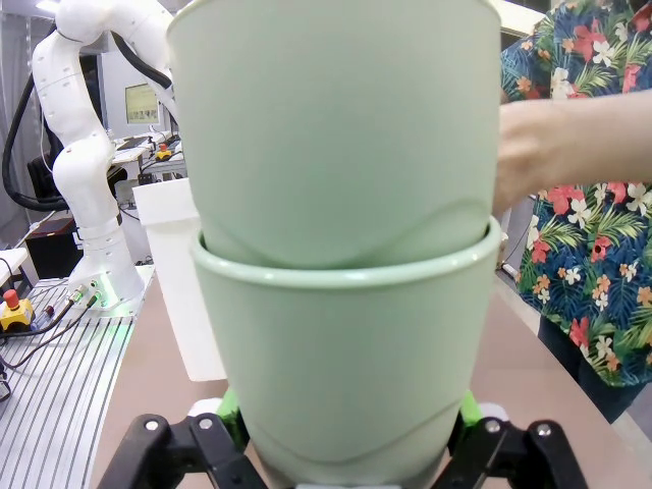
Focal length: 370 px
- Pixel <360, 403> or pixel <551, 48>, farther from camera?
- Pixel <551, 48>.
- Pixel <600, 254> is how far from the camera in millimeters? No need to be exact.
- ~452 millimeters.
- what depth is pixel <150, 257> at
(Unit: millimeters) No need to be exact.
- ~2401 millimeters.
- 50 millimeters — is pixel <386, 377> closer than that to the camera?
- No.
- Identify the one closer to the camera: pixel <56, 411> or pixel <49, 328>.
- Pixel <56, 411>.
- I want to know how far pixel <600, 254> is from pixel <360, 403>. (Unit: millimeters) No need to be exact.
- ~560 millimeters.
